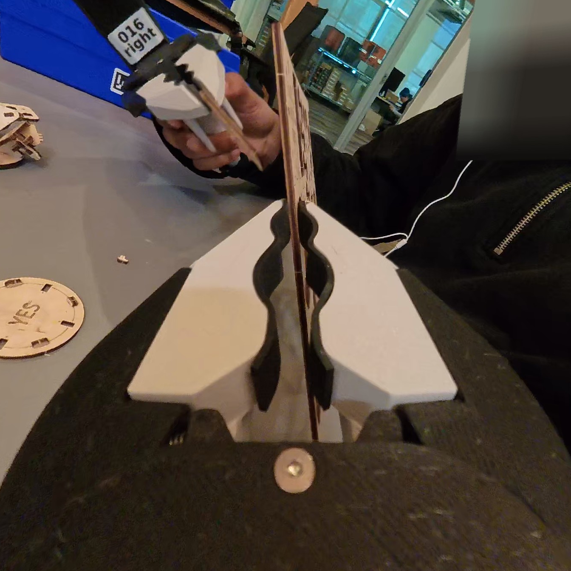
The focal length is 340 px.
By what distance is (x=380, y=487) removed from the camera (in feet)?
0.173

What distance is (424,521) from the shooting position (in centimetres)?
5.0

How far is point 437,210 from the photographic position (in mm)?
337

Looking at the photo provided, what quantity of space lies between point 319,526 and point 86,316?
0.660 feet

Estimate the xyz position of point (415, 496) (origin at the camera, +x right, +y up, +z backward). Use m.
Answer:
(0.018, -0.029, -0.052)

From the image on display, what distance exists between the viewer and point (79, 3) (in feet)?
0.781

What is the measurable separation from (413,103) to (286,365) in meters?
3.329

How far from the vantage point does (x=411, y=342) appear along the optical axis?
0.076 meters

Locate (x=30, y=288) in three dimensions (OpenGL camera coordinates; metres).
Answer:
(-0.143, 0.001, -0.203)

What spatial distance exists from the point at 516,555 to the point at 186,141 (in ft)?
1.024

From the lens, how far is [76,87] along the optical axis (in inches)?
16.11

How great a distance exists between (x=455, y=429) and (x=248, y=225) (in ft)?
0.259

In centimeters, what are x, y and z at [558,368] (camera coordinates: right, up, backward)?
(18.0, -5.3, -22.7)

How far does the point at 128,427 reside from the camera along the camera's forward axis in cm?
6.5

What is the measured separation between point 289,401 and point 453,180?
0.892 ft

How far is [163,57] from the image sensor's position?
0.843 feet

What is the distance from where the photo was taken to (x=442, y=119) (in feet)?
1.205
